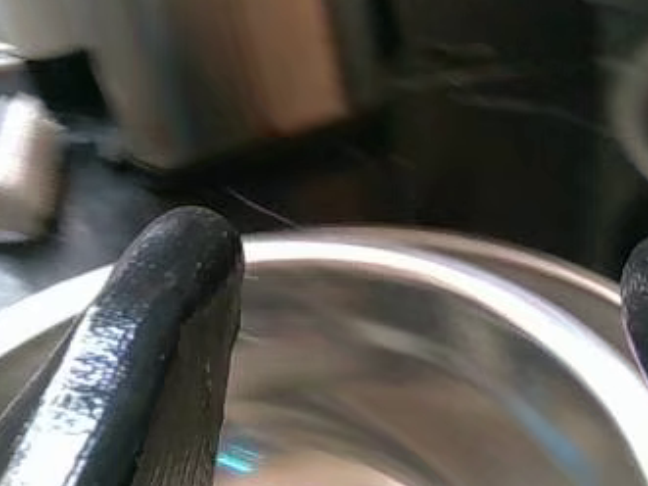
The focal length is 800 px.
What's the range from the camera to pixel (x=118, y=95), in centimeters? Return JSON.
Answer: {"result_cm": 31.1}
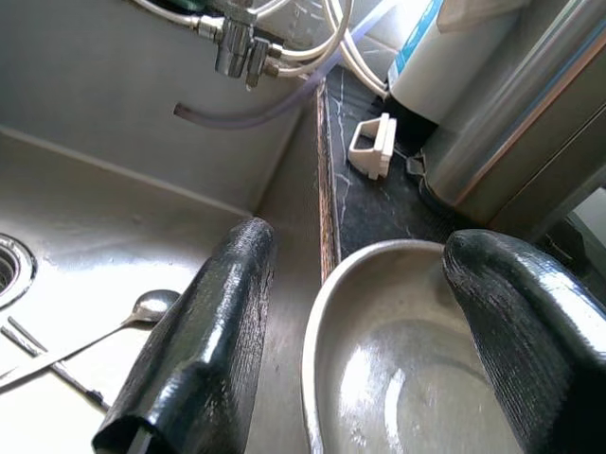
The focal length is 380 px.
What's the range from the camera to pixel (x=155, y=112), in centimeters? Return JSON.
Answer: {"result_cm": 47.3}
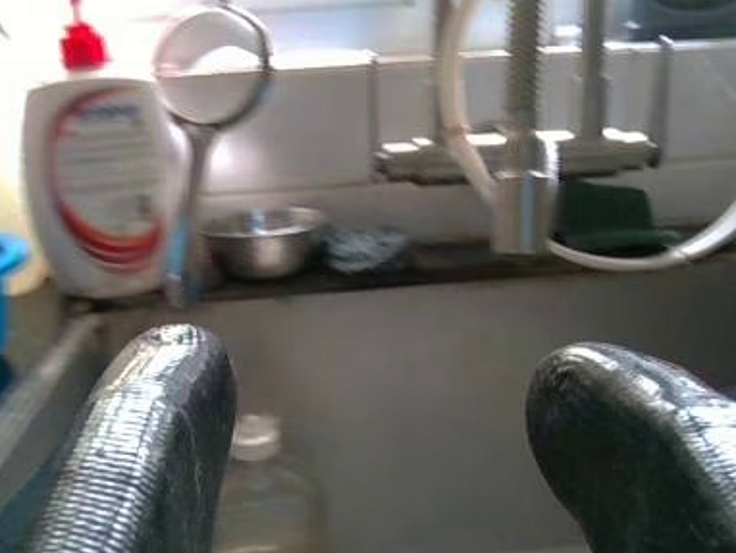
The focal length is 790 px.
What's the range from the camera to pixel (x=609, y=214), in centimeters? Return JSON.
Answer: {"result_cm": 55.4}
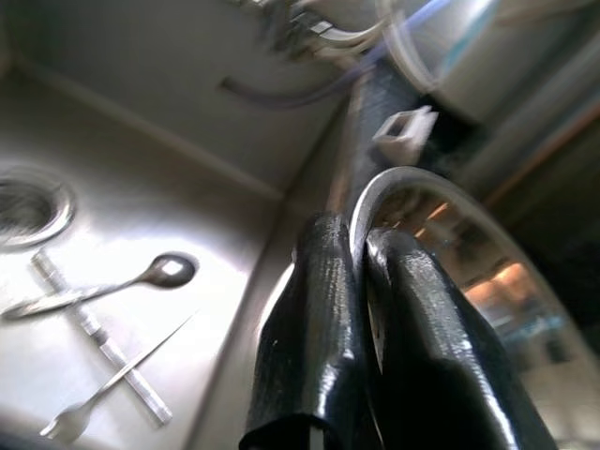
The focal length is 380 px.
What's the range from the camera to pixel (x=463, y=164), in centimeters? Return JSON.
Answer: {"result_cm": 31.5}
